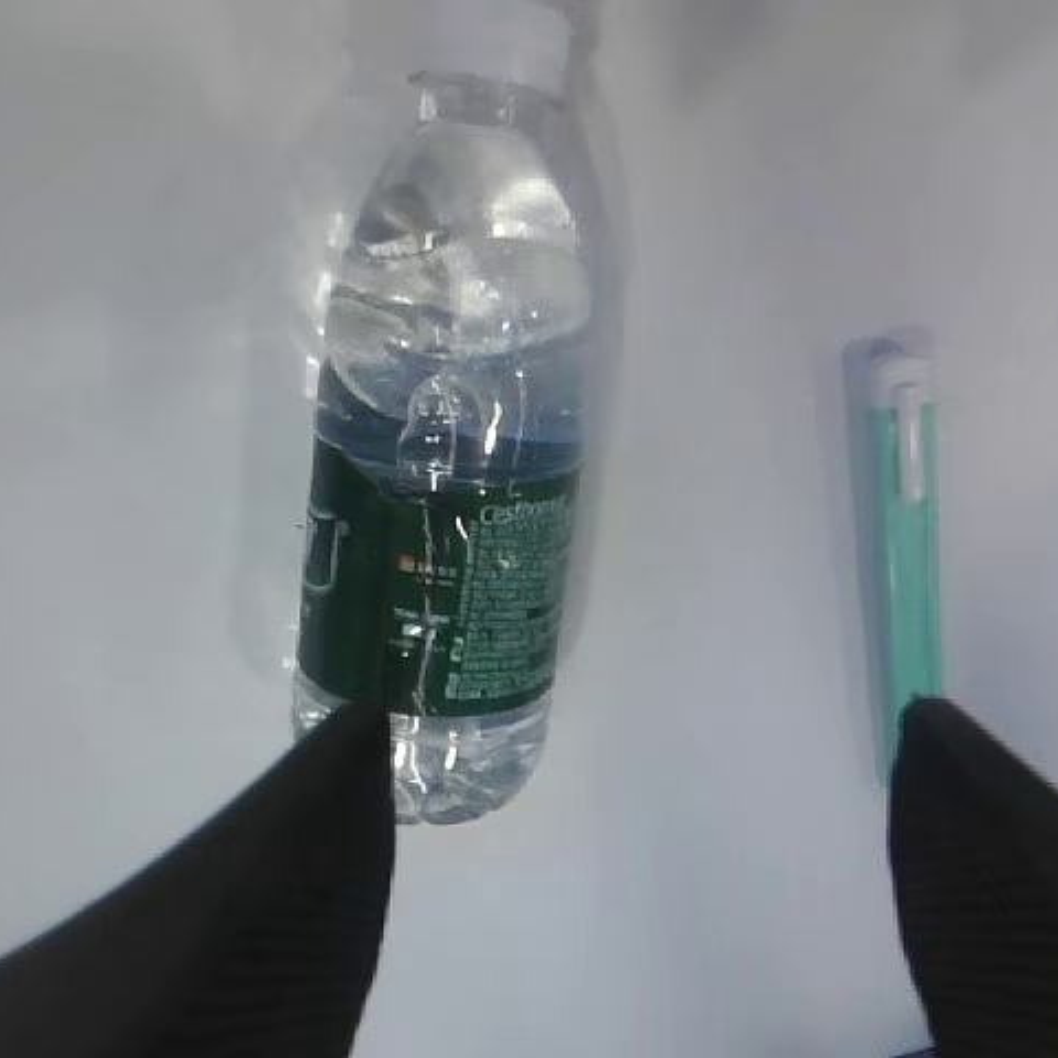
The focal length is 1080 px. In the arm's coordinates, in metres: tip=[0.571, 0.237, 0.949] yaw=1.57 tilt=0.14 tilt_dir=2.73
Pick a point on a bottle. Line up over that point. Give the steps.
Bottle: pixel (459, 318)
Going straight down, the gripper lands at: (601, 466)
Error right in the image ≈ -0.031 m
Error up in the image ≈ 0.041 m
Image right, in the arm's axes = (cos(yaw), sin(yaw)) = (cos(1.57), sin(1.57)) = (0.001, 1.000)
Image up, in the arm's axes = (-sin(yaw), cos(yaw)) = (-1.000, 0.001)
Move = error right · image right + error up · image up = -0.031 · (0.001, 1.000) + 0.041 · (-1.000, 0.001) = (-0.041, -0.031) m
Goal = tip + move = (0.571, 0.237) + (-0.041, -0.031) = (0.530, 0.206) m
Distance to move = √((-0.041)² + (-0.031)²) = 0.051 m
Lined up before moving (within 0.02 m)? 0.051 ≥ 0.02, so no
